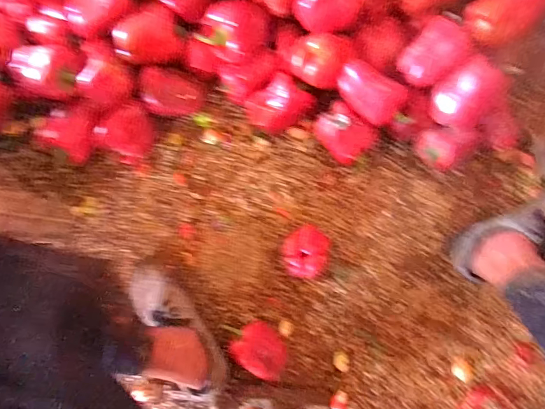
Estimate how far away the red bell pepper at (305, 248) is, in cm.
68.6
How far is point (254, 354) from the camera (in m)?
0.64
